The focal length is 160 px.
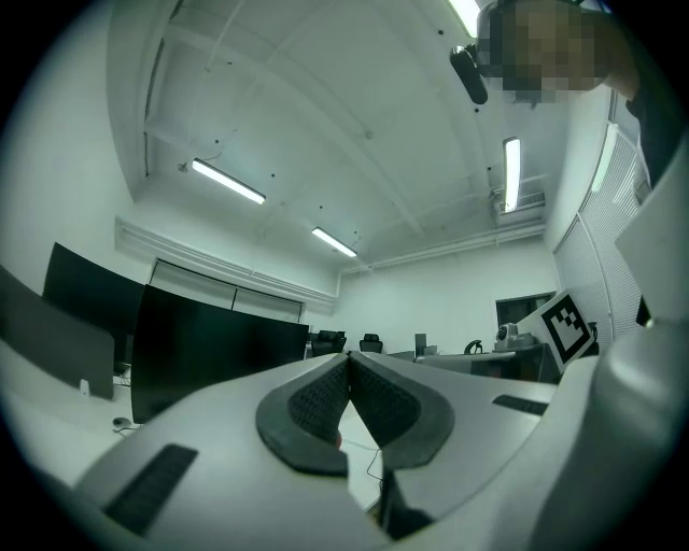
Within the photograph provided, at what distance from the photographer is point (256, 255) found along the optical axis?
3.344 meters

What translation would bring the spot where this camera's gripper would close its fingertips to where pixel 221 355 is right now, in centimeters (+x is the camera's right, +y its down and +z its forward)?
(-41.0, 21.7, 29.5)

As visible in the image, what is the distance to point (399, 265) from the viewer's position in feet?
12.759

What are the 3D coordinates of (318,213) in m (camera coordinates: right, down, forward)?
(-0.611, -1.224, 3.279)

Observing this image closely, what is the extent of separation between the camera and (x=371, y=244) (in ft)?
13.767

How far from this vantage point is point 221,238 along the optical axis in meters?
2.802

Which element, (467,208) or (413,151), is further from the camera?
(467,208)

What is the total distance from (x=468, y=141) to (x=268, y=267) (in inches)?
171.95

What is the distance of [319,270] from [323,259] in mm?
370

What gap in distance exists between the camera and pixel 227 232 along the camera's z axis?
2.906m

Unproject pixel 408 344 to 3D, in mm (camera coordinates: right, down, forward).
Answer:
(1318, 1583, 3165)

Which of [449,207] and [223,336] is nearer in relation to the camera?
[223,336]

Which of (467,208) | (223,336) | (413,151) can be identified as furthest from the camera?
(467,208)

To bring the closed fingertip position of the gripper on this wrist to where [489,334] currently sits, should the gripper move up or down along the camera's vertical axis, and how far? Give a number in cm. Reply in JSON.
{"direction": "down", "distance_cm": 109.1}

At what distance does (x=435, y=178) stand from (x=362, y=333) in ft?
12.076

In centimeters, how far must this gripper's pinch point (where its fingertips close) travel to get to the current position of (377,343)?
371.0

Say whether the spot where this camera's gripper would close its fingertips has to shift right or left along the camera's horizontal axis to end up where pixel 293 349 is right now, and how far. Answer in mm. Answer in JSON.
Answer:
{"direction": "left", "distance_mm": 241}

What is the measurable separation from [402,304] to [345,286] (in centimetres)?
179.5

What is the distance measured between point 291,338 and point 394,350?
330.4 centimetres

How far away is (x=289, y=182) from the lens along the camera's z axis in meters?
2.566

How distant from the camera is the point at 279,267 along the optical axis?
3.719 metres

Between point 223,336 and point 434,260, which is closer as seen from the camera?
point 223,336

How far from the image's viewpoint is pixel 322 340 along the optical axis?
8.872 feet

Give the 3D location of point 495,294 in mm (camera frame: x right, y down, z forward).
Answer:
(2791, 435, 2388)

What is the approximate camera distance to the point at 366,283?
4.317 m

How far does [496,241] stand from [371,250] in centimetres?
295.9

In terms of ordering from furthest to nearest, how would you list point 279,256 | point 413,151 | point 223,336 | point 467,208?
point 279,256, point 467,208, point 413,151, point 223,336
